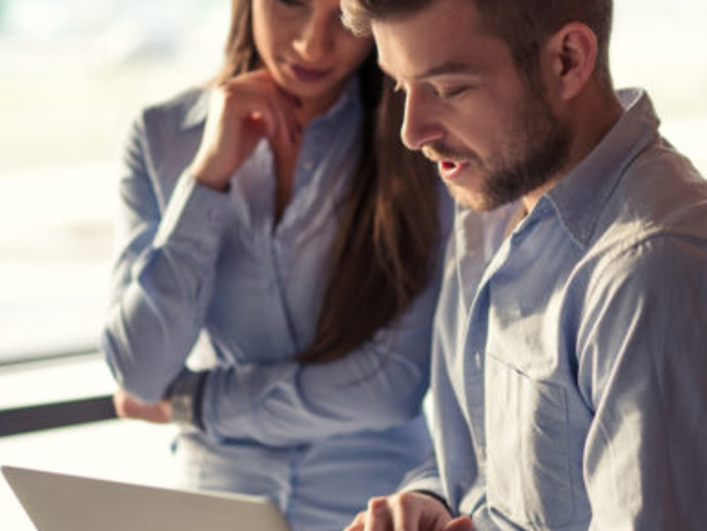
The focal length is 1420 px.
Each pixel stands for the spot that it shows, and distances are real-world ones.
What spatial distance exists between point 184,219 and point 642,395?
0.78 m

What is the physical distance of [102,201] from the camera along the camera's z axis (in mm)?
3213

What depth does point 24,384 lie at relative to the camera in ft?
9.35

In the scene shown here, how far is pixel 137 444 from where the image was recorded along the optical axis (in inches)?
127

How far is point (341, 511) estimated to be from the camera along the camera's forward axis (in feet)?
6.14

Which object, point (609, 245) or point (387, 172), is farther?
point (387, 172)

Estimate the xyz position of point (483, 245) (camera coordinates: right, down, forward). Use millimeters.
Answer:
(148, -23, 1609)

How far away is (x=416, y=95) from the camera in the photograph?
138cm

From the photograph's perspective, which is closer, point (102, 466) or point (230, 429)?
point (230, 429)

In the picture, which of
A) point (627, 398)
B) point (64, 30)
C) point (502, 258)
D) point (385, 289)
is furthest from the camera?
point (64, 30)

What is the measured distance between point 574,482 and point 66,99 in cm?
205

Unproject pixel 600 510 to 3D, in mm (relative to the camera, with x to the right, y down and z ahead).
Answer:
(217, 215, 1240)

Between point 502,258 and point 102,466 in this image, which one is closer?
point 502,258

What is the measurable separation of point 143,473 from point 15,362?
1.39 feet

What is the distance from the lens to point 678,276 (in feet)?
3.92

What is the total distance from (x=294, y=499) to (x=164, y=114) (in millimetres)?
551

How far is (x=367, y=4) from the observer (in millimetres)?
1378

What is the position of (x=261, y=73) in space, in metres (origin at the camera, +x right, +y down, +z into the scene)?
(-0.12, -0.25, 1.85)

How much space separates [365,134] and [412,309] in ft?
0.81

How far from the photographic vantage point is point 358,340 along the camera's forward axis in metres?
1.78

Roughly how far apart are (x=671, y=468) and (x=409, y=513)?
0.34 meters

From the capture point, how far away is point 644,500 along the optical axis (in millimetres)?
1193

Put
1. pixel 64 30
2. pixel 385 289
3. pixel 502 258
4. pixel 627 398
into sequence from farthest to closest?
pixel 64 30 → pixel 385 289 → pixel 502 258 → pixel 627 398
